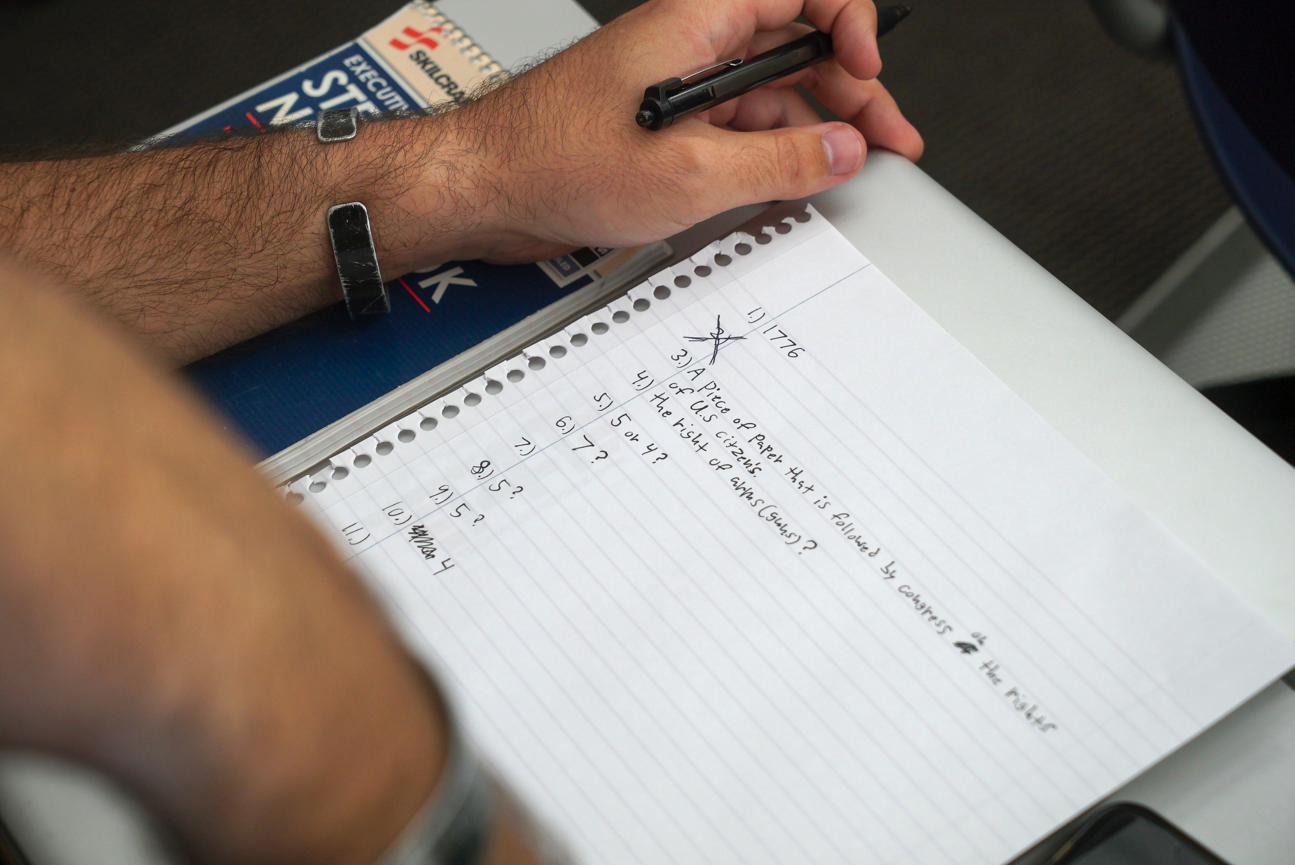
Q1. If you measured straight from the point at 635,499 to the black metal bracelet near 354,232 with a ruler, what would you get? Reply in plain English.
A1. The actual distance between the point at 635,499 and the black metal bracelet near 354,232 is close to 159 mm.

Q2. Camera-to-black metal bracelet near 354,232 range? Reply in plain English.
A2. The range from the camera to the black metal bracelet near 354,232 is 420 mm.

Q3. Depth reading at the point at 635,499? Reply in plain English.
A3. In this image, the depth of the point at 635,499 is roughly 343 mm.

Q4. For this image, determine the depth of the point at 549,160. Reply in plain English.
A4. The distance from the camera to the point at 549,160 is 423 mm.

